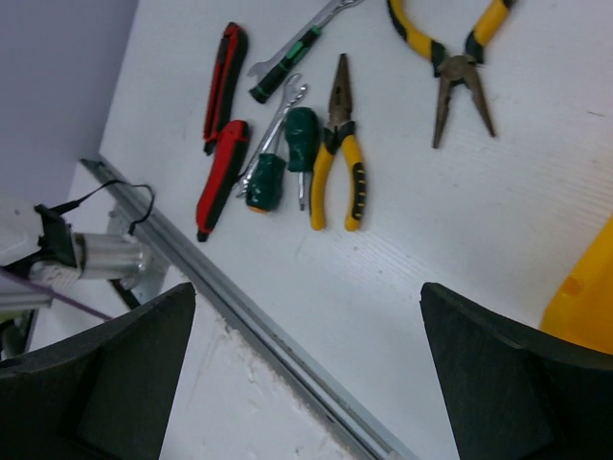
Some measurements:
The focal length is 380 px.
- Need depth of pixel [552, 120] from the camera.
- 244 mm
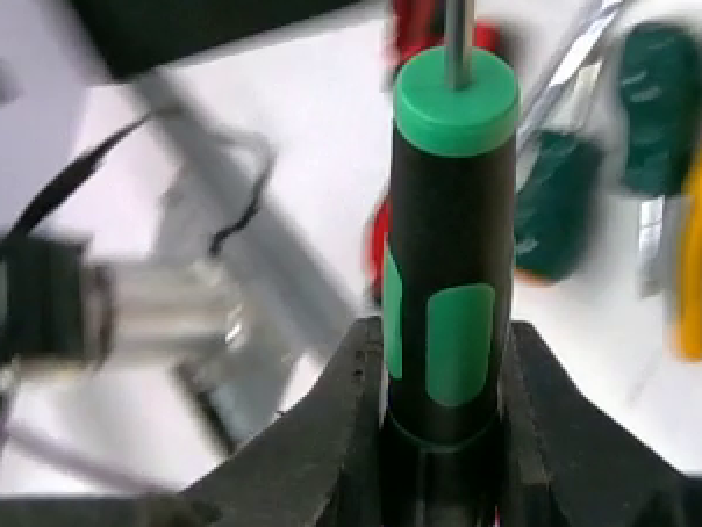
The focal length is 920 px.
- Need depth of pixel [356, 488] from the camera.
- 83 mm
